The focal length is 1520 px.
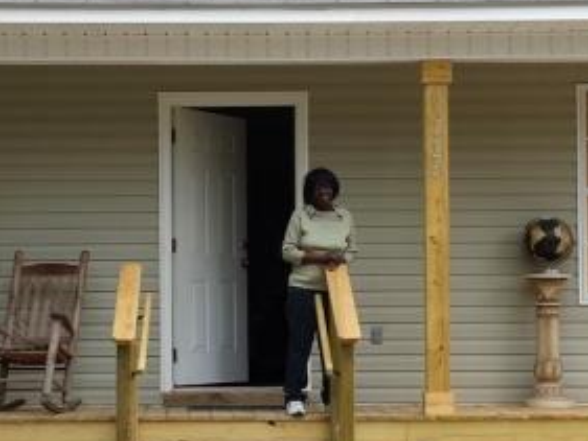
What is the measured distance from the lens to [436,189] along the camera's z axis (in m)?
8.25

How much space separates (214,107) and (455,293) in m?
1.92

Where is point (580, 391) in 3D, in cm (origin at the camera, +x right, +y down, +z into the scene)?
(176, 106, 945)

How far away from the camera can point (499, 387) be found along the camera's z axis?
31.1ft

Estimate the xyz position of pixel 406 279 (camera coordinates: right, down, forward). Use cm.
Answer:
(70, 37, 950)

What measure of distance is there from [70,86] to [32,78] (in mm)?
240

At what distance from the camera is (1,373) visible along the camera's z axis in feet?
29.3

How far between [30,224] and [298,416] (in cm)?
233

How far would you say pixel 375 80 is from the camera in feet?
31.4

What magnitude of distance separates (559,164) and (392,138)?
105cm

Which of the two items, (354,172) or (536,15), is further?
(354,172)

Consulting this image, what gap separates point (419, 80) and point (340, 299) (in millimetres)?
2068

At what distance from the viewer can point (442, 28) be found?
27.0ft

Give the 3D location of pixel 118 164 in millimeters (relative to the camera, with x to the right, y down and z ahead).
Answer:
(-1095, -352, 9450)

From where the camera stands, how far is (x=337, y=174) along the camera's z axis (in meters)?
9.55

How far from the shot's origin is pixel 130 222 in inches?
371

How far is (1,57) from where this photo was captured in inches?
328

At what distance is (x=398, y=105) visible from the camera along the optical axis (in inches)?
377

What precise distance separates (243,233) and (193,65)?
1.44 m

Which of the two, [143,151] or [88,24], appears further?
[143,151]
